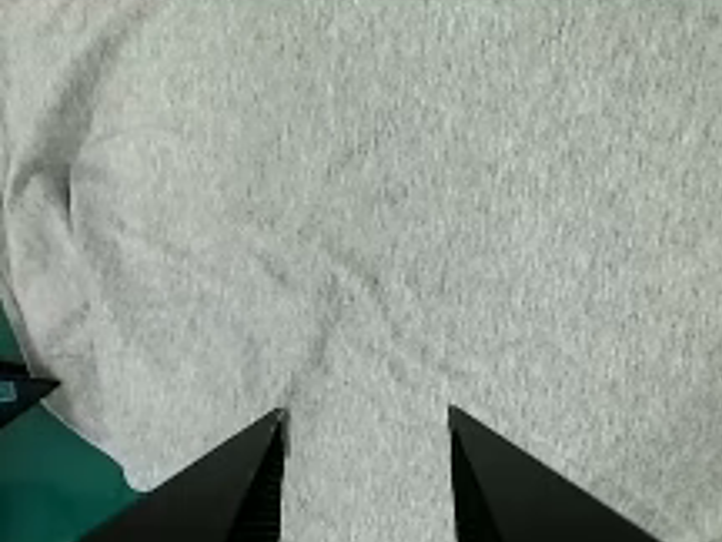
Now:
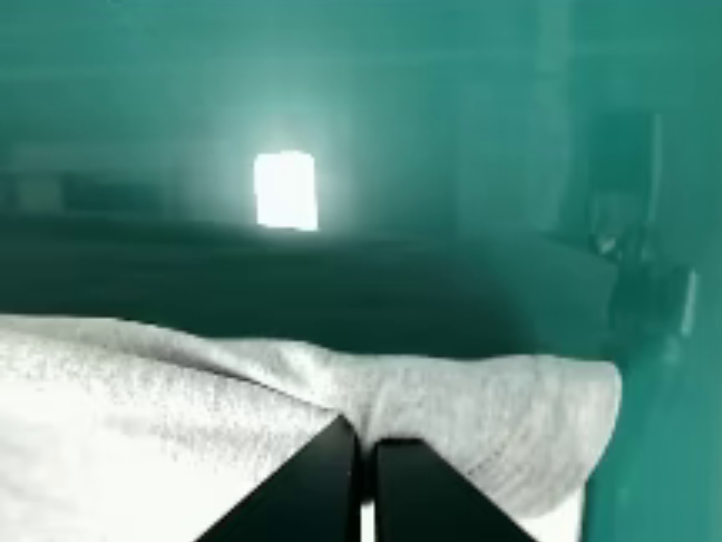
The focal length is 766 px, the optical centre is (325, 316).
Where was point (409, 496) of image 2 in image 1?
on the gripper
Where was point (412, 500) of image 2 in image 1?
on the gripper
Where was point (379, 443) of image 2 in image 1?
on the gripper
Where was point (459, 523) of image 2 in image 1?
on the gripper
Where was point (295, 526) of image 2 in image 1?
on the gripper
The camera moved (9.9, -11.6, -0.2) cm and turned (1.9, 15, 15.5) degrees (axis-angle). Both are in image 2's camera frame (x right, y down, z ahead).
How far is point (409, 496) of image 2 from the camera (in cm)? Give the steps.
Same point in image 1: it moves with the camera, so can't triangulate
Depth by eye ≈ 12.4 cm
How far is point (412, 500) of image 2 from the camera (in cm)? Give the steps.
Same point in image 1: it moves with the camera, so can't triangulate
Depth by eye ≈ 12.3 cm
